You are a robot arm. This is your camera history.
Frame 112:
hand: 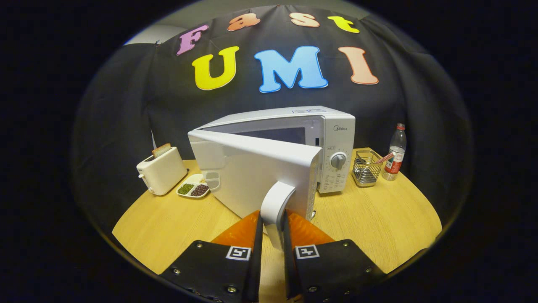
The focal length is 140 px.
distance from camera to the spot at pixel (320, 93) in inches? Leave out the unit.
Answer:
23.3
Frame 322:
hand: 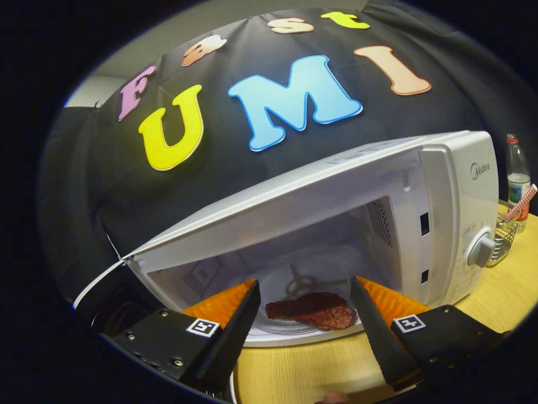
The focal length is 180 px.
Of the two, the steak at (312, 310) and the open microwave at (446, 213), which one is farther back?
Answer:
steak
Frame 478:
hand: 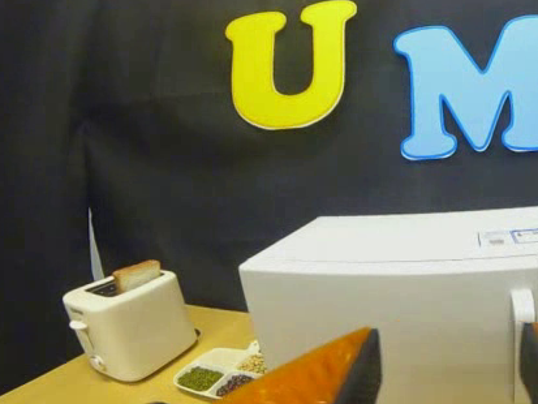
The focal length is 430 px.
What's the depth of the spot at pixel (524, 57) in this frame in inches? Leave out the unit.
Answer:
26.3
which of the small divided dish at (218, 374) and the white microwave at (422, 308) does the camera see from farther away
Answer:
small divided dish
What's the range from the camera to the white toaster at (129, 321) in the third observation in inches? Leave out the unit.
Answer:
25.5
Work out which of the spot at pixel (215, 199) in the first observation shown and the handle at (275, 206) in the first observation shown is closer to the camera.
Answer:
handle at (275, 206) in the first observation shown
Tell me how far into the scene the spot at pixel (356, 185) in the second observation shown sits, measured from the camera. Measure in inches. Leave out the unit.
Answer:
4.1
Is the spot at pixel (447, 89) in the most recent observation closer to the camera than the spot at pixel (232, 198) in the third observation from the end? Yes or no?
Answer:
no
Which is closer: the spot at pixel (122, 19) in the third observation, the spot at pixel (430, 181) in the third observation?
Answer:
spot at pixel (430, 181) in the third observation
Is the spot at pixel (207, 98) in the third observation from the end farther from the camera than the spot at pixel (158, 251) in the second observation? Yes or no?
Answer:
yes
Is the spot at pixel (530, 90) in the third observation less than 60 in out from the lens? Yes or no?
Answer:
yes
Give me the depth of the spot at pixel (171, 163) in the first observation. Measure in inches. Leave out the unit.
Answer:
19.0
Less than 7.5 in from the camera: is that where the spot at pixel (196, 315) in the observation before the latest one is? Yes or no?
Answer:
yes
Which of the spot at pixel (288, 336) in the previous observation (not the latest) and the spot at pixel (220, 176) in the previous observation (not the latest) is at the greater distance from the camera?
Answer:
spot at pixel (220, 176) in the previous observation (not the latest)
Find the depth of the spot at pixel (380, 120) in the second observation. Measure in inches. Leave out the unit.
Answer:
15.9
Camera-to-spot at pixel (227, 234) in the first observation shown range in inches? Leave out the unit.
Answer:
3.5
